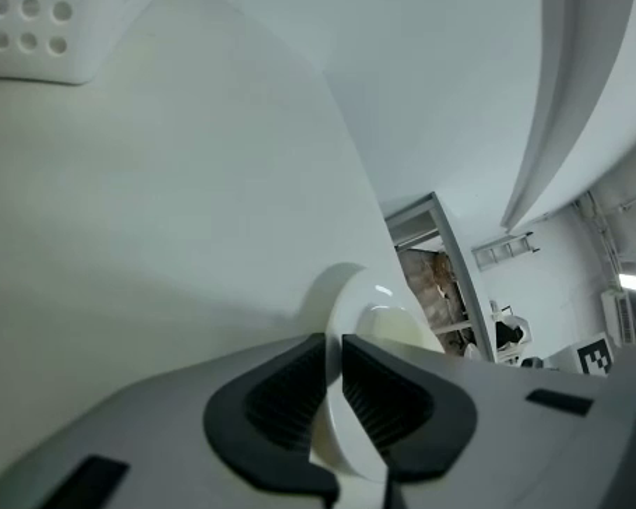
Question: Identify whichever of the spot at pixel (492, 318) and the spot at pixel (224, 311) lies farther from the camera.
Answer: spot at pixel (492, 318)

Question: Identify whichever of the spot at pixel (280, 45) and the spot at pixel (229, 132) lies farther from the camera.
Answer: spot at pixel (280, 45)

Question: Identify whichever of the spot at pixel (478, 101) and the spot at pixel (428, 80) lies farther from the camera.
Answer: spot at pixel (478, 101)

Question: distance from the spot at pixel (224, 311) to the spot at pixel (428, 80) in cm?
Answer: 62.7

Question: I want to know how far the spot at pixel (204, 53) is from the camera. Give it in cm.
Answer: 12.5

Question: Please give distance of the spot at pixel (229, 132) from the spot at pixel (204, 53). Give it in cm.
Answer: 9.6

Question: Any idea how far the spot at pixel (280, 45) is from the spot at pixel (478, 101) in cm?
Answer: 62.0

